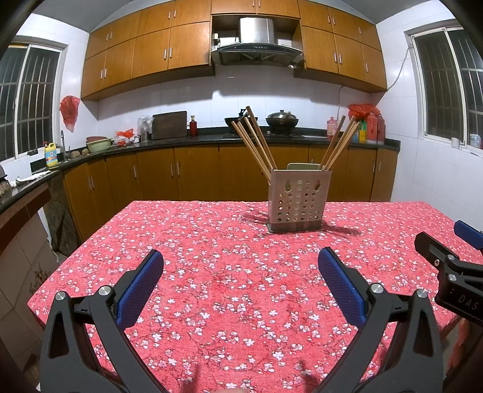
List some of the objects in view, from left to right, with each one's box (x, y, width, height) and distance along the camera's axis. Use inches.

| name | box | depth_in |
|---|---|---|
| dark cutting board | [152, 111, 35, 29] | 72.3 |
| dark red bottle | [189, 115, 8, 22] | 72.3 |
| stainless steel range hood | [211, 17, 92, 50] | 49.1 |
| wooden chopstick | [231, 122, 40, 60] | 15.2 |
| cooking pot with lid | [266, 110, 33, 24] | 62.5 |
| beige plastic utensil holder | [267, 163, 64, 70] | 14.9 |
| pink plastic bottle | [327, 117, 10, 23] | 72.2 |
| red plastic bag | [348, 104, 33, 16] | 65.6 |
| pink plastic bottle | [366, 112, 12, 32] | 61.0 |
| pink plastic bottle | [377, 114, 8, 31] | 63.1 |

